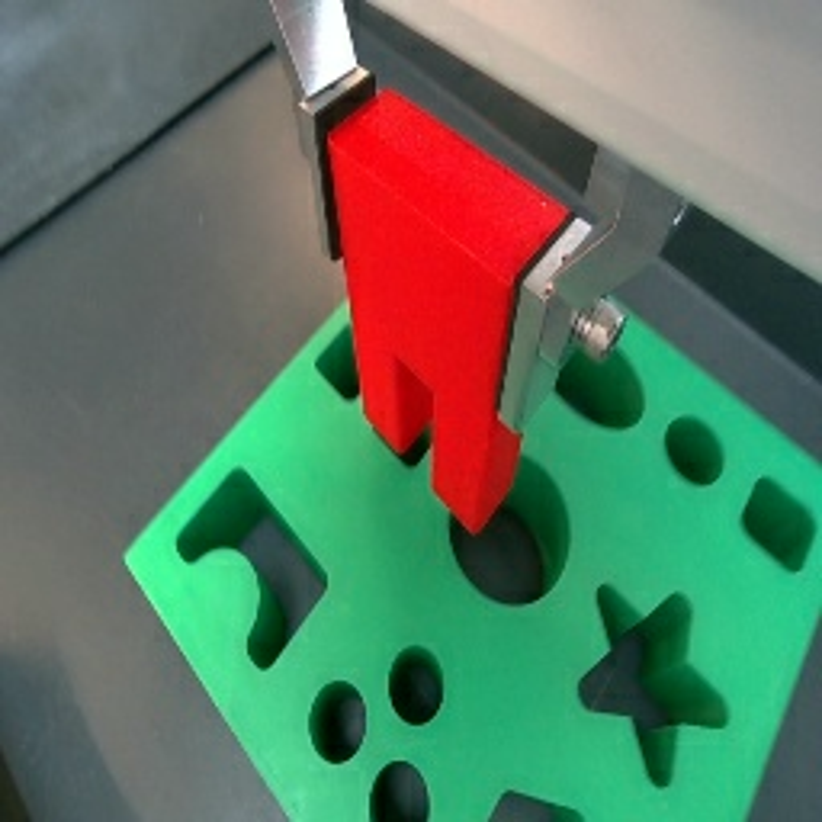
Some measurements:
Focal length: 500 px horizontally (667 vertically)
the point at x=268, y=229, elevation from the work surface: 0.0 centimetres.
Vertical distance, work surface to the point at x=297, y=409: 4.8 centimetres.
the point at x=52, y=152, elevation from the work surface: 2.0 centimetres.
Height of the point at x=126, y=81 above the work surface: 2.7 centimetres.
